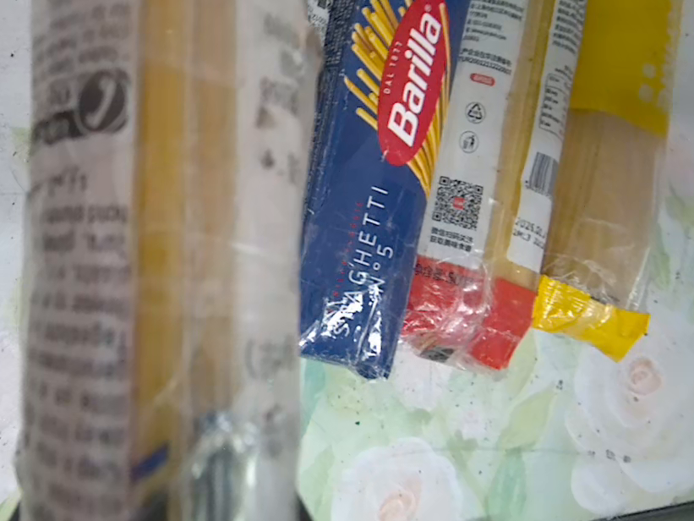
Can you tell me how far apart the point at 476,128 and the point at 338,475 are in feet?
0.624

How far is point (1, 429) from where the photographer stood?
0.772 feet

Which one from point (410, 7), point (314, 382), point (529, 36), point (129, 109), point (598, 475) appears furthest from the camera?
point (598, 475)

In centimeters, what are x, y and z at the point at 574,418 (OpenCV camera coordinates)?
(13.0, 8.7, 43.7)

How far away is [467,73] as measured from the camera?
336mm

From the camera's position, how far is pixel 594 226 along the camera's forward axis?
0.385 meters

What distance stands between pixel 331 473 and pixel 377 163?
159 millimetres

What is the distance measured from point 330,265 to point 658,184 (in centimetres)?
23.1

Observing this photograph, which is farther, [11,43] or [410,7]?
[410,7]

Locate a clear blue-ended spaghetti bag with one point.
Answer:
(159, 77)

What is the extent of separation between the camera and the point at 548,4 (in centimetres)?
35.7

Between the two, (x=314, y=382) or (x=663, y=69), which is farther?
(x=663, y=69)

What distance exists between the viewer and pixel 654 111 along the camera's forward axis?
0.407 meters

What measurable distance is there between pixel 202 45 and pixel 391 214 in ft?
0.799

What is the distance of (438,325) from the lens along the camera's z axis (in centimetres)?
33.7

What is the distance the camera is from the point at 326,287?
0.929ft

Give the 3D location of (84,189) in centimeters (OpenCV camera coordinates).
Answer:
(-2.5, -0.6, 5.2)

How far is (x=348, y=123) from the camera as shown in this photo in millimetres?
285
